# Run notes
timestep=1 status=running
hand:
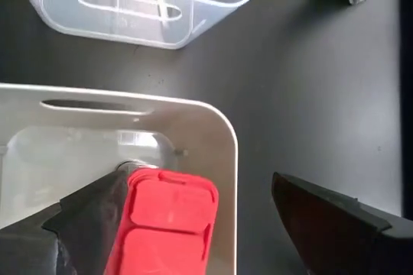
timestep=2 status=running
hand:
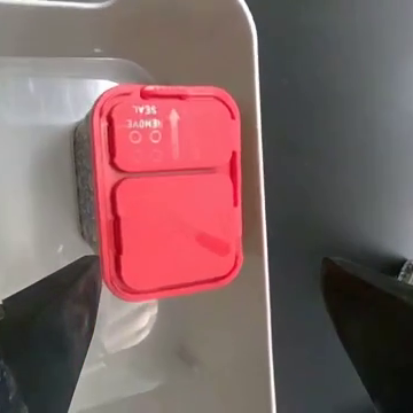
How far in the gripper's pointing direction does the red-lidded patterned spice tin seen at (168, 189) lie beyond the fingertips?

about 1.5 centimetres

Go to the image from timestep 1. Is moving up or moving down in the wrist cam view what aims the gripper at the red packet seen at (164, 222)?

down

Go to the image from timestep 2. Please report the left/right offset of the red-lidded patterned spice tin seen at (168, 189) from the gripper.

1.6 centimetres left

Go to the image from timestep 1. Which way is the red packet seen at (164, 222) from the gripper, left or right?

left

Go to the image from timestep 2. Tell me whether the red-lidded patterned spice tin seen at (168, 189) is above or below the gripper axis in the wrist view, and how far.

2.1 centimetres up

